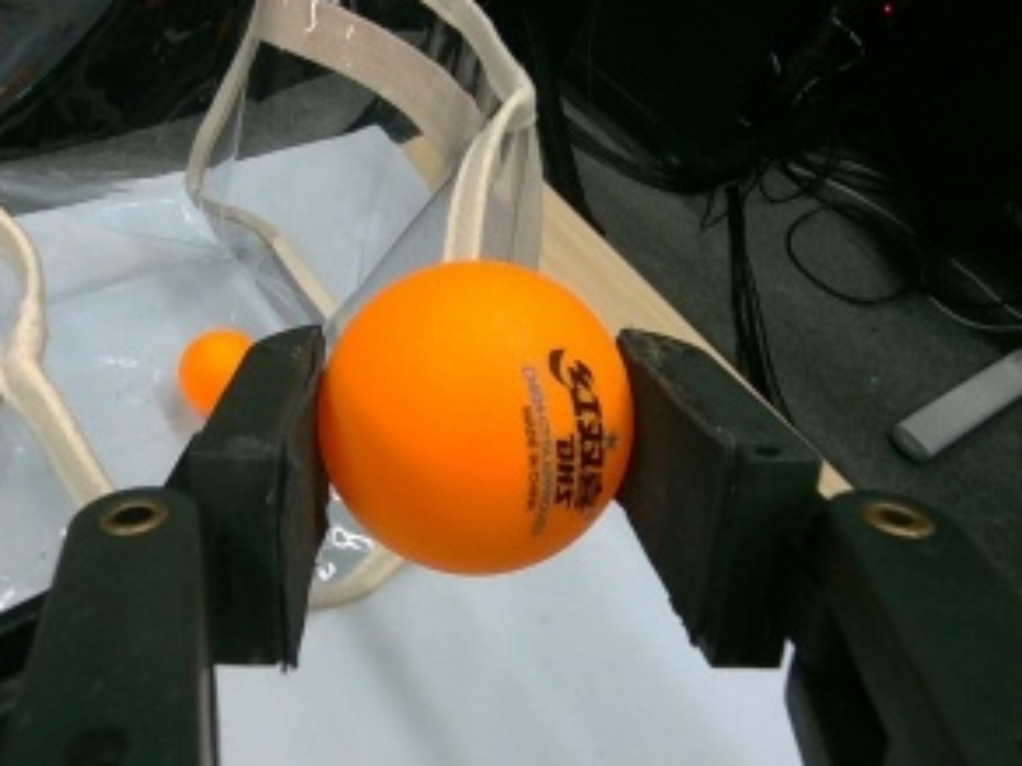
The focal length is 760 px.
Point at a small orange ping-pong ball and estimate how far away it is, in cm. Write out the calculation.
Location: (211, 358)
Opposite edges: (186, 401), (228, 329)
Size in pixels = √((228 - 186)² + (401 - 329)²) = 83 px
Physical size ≈ 3.8 cm
Depth = focal length × physical size / size in pixels = 760 × 3.8 / 83 = 34.8 cm
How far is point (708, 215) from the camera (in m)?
1.547
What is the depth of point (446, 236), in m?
0.188
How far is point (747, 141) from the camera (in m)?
1.543
